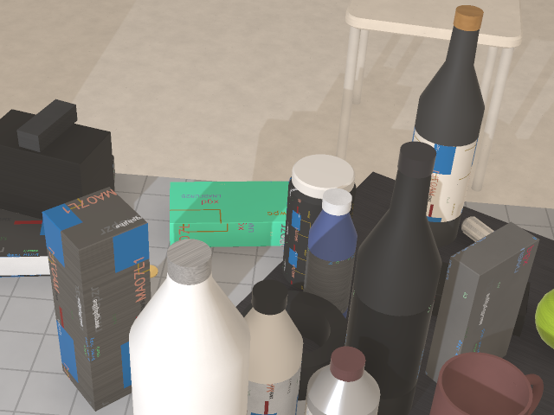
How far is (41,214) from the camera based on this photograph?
1.07 meters

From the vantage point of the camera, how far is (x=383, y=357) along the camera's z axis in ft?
2.72

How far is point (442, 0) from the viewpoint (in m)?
2.33

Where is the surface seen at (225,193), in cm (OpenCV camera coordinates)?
(-6.5, -1.8, 112.5)

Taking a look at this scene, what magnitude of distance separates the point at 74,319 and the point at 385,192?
0.52 meters

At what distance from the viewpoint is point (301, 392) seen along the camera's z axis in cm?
90.2

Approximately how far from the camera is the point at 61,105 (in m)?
1.06

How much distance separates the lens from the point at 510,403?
842mm

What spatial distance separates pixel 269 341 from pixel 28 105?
2108 mm

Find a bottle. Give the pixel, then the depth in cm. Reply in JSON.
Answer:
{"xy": [397, 284], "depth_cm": 77.7}

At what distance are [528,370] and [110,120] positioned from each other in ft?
6.22

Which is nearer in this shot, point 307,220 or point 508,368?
point 508,368

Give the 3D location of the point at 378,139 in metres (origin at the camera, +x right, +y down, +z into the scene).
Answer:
(0.299, -0.200, 2.635)

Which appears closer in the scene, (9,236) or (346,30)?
(9,236)

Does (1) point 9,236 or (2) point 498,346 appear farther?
(1) point 9,236

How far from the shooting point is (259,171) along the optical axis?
2.47m

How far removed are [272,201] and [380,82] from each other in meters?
1.88

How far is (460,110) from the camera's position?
1.01m
